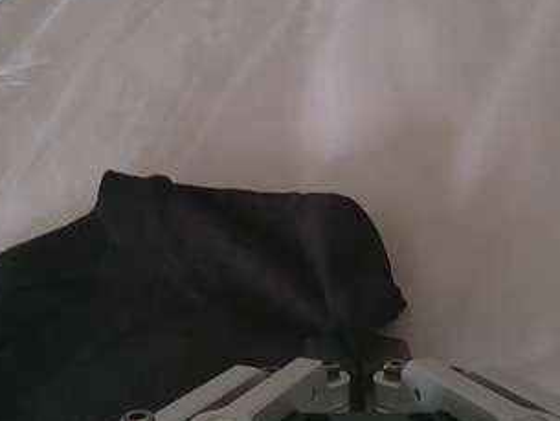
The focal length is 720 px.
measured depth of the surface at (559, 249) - 19.3 cm
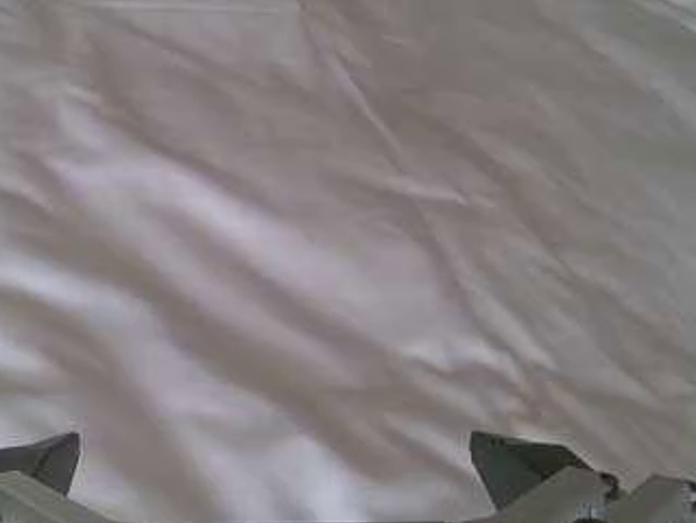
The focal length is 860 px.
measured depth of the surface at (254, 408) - 33.5 cm
